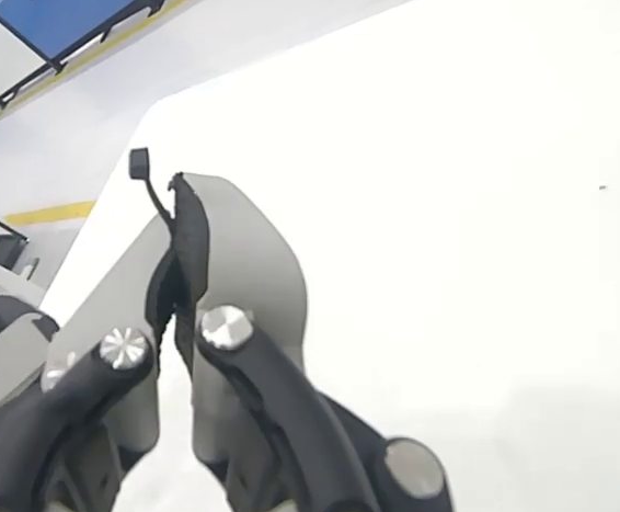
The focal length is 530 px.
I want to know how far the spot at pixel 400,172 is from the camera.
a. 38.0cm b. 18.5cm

a

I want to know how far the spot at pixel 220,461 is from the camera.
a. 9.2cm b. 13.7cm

a

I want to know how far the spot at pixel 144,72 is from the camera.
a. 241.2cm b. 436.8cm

a

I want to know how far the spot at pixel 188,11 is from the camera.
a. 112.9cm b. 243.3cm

b

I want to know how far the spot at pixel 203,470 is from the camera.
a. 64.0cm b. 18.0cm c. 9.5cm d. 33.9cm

d

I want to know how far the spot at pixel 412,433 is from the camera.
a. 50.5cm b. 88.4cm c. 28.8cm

c

